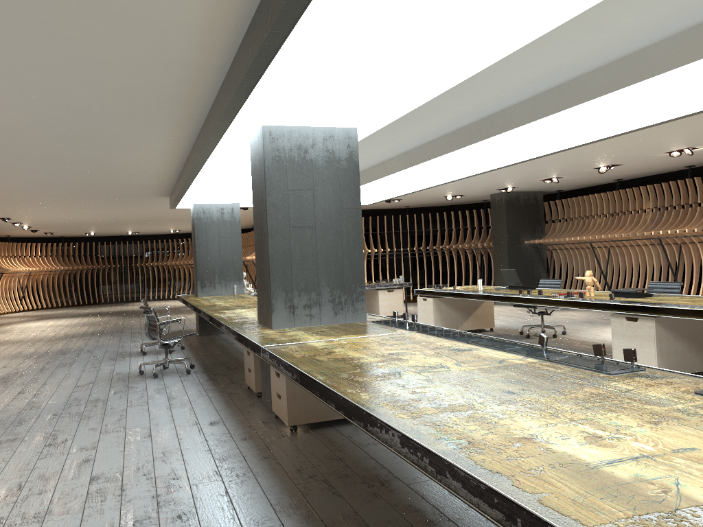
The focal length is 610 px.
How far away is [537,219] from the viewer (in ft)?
49.3

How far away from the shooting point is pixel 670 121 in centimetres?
605

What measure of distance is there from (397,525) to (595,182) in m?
12.2

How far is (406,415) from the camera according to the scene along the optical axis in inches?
87.6

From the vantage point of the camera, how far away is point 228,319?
6536mm

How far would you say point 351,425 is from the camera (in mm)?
4836

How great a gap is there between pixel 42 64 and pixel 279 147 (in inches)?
76.4

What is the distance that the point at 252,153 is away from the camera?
582cm

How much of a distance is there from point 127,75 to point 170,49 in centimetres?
69

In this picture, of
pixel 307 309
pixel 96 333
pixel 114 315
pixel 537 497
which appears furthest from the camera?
pixel 114 315

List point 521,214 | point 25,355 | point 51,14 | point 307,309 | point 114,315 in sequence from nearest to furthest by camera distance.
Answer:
point 51,14
point 307,309
point 25,355
point 521,214
point 114,315

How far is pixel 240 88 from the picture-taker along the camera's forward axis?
420 cm

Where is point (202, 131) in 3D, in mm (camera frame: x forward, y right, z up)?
(6328, -1552, 1265)

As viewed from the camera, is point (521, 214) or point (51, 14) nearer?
point (51, 14)

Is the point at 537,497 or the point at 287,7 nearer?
the point at 537,497

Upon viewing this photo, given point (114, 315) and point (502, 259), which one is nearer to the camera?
point (502, 259)

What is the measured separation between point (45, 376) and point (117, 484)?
15.9ft

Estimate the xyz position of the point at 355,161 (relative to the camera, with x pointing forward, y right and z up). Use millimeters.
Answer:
(5609, 41, 843)

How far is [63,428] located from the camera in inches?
205

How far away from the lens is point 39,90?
4.82 meters

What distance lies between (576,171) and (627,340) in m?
6.16

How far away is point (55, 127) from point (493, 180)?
8661 mm

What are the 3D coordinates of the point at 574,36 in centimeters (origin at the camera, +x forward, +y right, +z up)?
(415, 152, 148)
